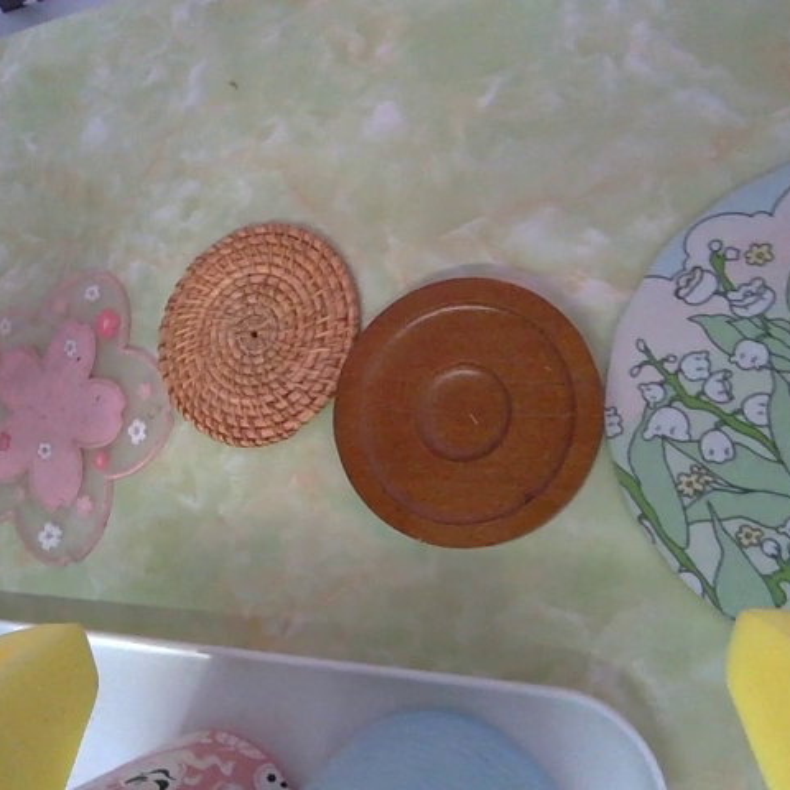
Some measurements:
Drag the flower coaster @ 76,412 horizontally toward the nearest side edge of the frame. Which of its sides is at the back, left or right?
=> Right
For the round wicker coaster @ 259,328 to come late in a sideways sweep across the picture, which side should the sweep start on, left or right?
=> Right
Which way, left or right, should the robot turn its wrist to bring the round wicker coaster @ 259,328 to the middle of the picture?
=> Left
